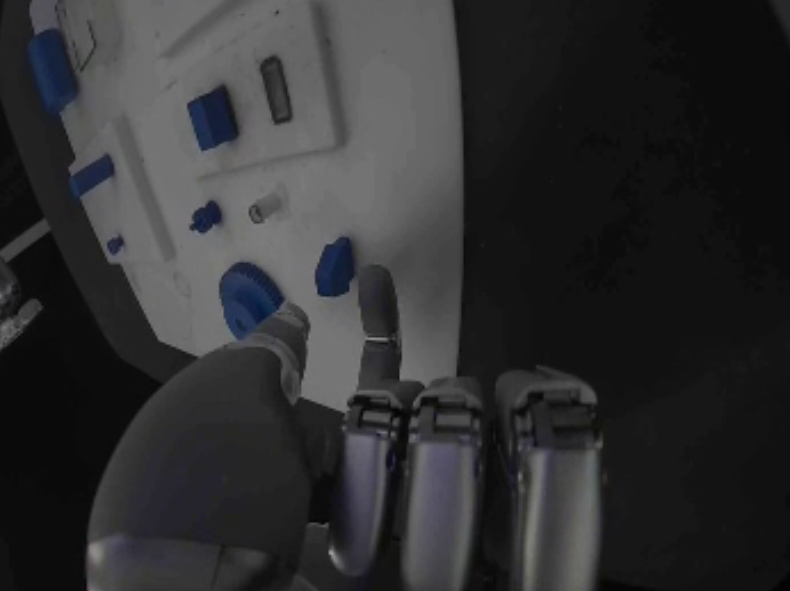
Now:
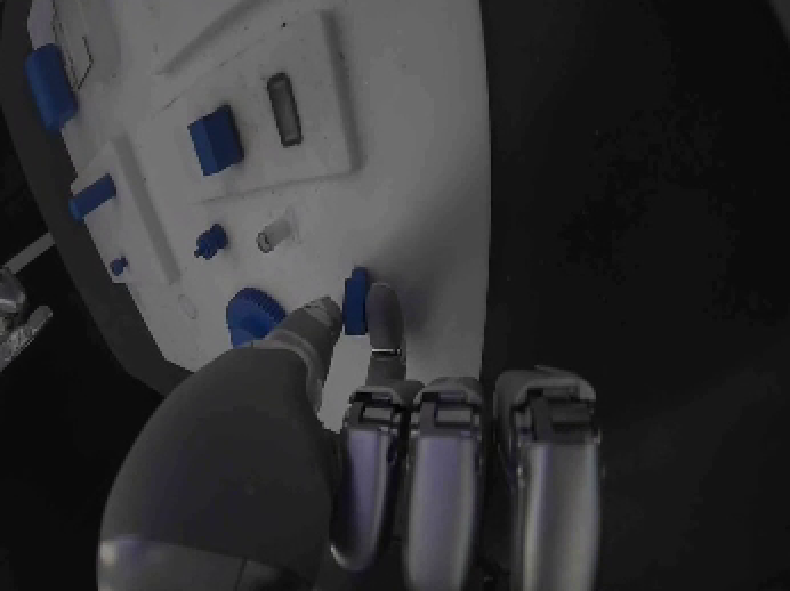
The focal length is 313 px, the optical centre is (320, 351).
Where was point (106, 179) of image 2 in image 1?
[105, 159]
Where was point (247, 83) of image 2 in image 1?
[242, 66]
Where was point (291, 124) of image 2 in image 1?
[282, 103]
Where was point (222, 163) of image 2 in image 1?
[218, 139]
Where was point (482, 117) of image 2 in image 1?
[455, 95]
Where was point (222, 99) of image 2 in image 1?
[219, 80]
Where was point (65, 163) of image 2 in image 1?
[63, 146]
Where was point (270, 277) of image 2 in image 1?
[261, 249]
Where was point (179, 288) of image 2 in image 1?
[174, 266]
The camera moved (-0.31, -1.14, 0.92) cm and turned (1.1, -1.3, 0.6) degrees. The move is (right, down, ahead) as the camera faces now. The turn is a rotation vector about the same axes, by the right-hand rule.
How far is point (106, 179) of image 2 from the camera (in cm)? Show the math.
In image 1: (105, 159)
Lens distortion: too large to triangulate
Depth ≈ 20.0 cm
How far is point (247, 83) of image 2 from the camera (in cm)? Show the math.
In image 1: (242, 66)
Lens distortion: too large to triangulate
Depth ≈ 11.1 cm
